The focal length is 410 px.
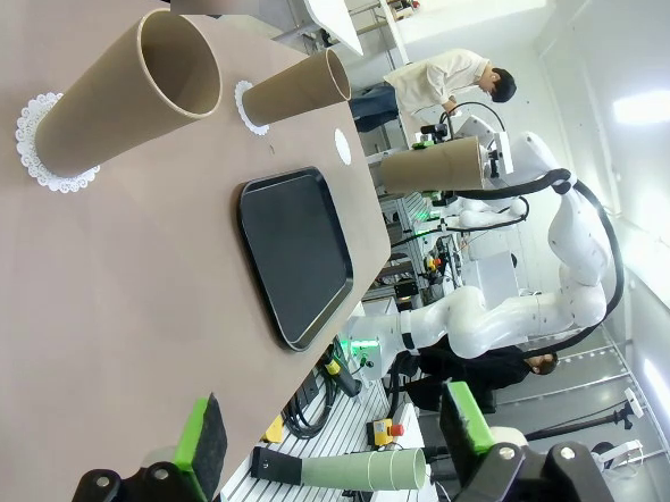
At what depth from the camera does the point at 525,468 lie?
92mm

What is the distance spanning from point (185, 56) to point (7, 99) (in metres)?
0.156

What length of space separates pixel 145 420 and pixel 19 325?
0.147 metres

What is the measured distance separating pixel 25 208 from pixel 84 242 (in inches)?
2.54

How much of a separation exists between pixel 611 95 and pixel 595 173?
96.2 centimetres

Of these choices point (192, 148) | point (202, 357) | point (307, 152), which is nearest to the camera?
point (202, 357)

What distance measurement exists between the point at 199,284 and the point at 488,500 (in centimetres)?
41.6

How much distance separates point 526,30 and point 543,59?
48.4 cm

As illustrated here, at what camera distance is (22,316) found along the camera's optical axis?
0.768ft

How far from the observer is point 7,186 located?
238 millimetres

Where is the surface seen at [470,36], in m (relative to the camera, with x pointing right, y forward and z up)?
(1.439, 3.811, 2.271)

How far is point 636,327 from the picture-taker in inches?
132.09

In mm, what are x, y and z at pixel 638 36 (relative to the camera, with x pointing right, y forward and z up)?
(2370, 2267, 1681)

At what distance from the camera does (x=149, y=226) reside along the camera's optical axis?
39.1 centimetres

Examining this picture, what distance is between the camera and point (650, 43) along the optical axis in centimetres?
216.2

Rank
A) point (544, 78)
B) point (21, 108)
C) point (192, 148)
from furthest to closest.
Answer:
point (544, 78)
point (192, 148)
point (21, 108)

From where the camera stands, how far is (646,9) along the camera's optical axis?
6.645 feet

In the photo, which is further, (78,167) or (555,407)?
(555,407)

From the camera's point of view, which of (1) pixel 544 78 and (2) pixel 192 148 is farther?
(1) pixel 544 78

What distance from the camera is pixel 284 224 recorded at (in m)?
0.700

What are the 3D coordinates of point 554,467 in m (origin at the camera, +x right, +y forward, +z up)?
(0.058, 0.087, -0.056)

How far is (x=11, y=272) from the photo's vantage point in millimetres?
232

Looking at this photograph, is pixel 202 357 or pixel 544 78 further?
pixel 544 78
